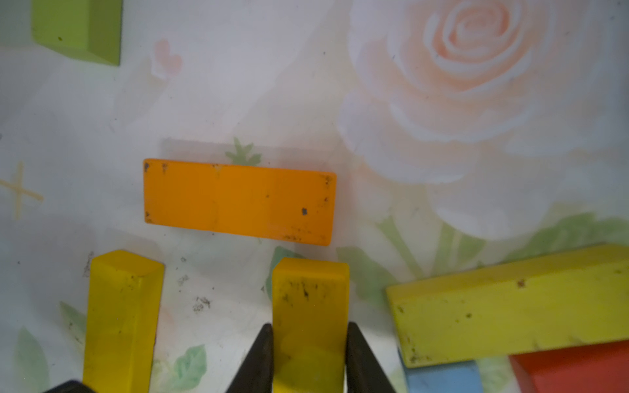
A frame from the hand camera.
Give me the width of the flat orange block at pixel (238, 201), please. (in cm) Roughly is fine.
Around 3 centimetres, I'd say.

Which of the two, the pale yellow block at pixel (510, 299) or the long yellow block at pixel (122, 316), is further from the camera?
Probably the long yellow block.

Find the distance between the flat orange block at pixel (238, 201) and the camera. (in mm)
Roughly 95 millimetres.

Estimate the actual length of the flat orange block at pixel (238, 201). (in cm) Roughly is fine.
It's about 9 centimetres long.

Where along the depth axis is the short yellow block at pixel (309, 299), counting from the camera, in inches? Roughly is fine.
3 inches, roughly.

